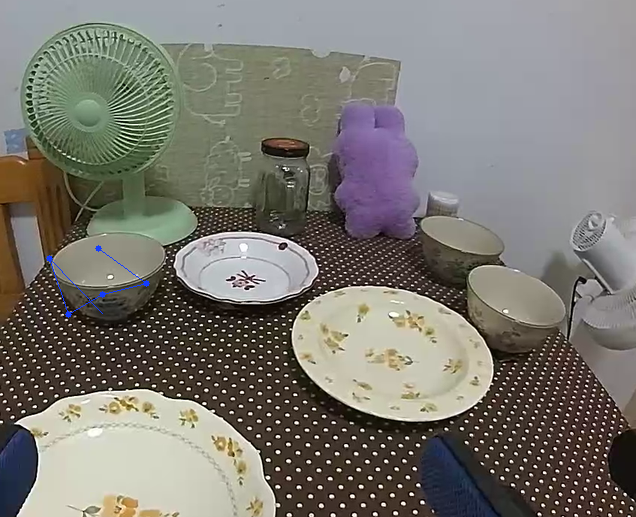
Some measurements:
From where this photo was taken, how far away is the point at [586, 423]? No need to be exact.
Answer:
41 cm
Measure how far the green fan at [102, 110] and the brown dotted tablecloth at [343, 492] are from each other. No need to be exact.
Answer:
48 cm
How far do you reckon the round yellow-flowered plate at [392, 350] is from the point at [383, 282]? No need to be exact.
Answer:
15 cm
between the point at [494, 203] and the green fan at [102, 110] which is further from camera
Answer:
the point at [494, 203]
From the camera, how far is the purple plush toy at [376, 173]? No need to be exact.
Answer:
71 cm
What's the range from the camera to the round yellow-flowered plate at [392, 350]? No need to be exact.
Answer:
48 cm
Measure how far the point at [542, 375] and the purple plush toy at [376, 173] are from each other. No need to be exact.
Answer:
39 cm
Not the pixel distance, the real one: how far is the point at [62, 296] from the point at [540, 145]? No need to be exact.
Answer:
88 cm
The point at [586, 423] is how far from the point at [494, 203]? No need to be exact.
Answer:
55 cm
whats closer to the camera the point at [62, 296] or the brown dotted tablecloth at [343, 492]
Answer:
the brown dotted tablecloth at [343, 492]
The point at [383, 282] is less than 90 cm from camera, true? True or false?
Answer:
true
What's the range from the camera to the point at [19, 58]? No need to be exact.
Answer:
60 cm
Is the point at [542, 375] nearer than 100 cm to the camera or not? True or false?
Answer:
true
